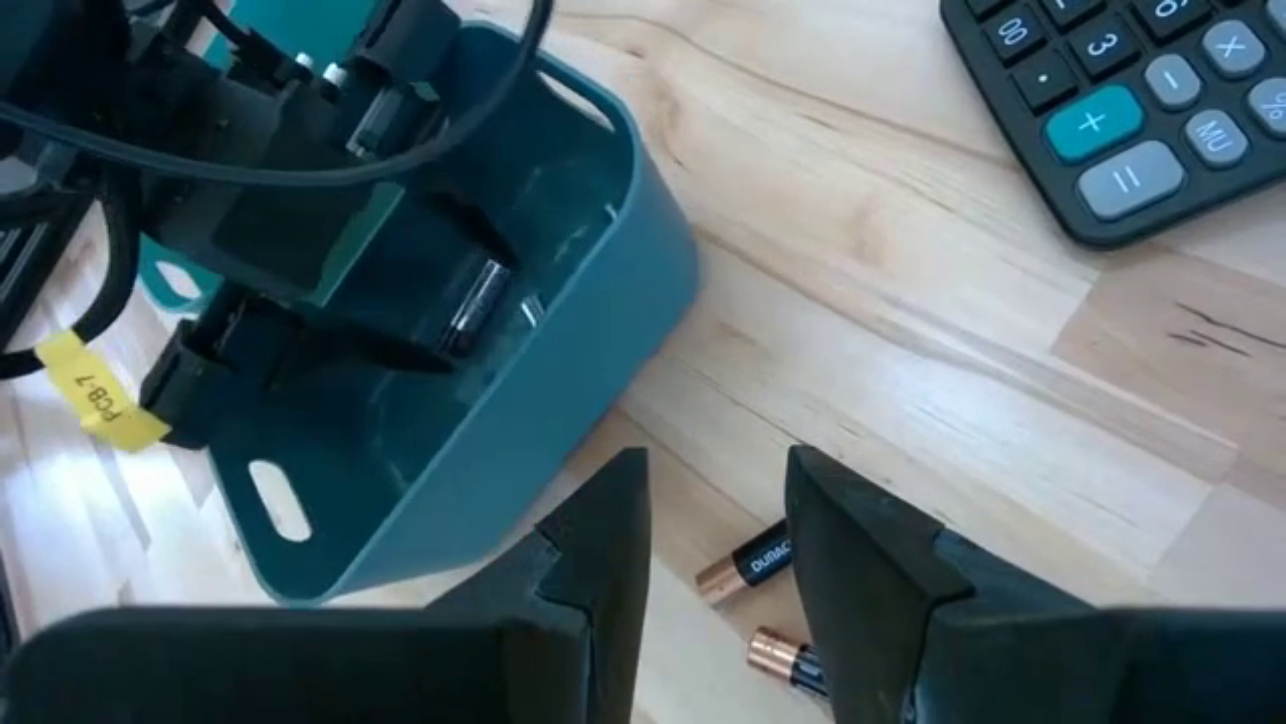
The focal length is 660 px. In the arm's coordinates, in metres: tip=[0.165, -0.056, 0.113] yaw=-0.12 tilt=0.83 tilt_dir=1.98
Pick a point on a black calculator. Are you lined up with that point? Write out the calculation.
Black calculator: pixel (1132, 87)
Where the gripper would land if it went straight down: (868, 535)
Gap right in the image ~ 0.093 m
Gap up in the image ~ 0.122 m
Image right, in the arm's axes = (cos(yaw), sin(yaw)) = (cos(-0.12), sin(-0.12)) = (0.993, -0.120)
Image up, in the arm's axes = (-sin(yaw), cos(yaw)) = (0.120, 0.993)
Move = gap right * image right + gap up * image up = 0.093 * (0.993, -0.120) + 0.122 * (0.120, 0.993) = (0.107, 0.110) m
Goal = tip + move = (0.165, -0.056) + (0.107, 0.110) = (0.272, 0.054) m
Distance to move = sqrt(0.107**2 + 0.110**2) = 0.153 m
Lined up (within 0.02 m)? 0.153 >= 0.02, so no
